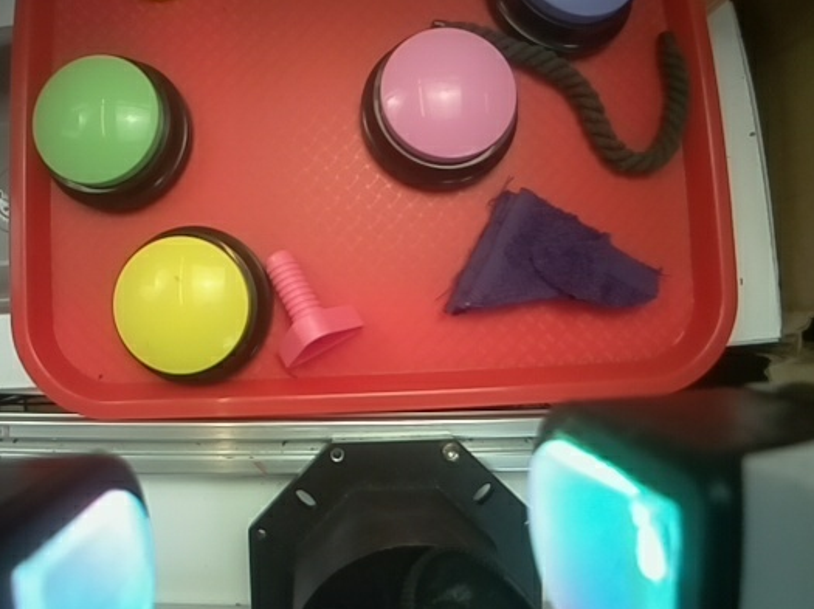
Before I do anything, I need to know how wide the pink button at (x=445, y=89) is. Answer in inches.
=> I'd say 2.8 in.
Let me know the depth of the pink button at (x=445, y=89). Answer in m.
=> Roughly 0.264 m.
